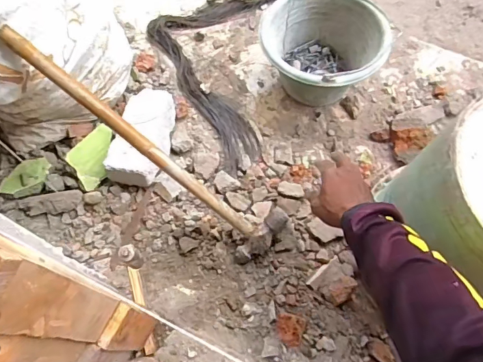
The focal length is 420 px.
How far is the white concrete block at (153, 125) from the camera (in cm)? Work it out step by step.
Opposite edges: (163, 90), (125, 185)
Actual size ~ 21.2 cm
Size in the image = sqrt((163 - 125)**2 + (185 - 90)**2) = 102 px
Distance = focal length * actual size / size in the image = 420 * 21.2 / 102 = 87.3 cm
